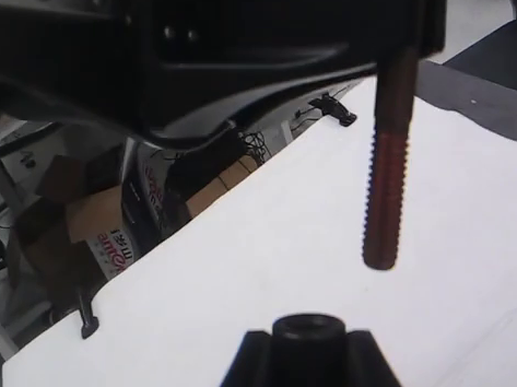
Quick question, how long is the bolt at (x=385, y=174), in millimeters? 42 millimeters or so.
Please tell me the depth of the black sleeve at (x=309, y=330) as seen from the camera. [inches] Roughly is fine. Somewhere near 4 inches.
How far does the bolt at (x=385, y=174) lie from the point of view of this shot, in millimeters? Estimated at 103 millimeters.
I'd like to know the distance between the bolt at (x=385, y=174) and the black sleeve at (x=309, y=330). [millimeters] I'd say 33 millimeters.
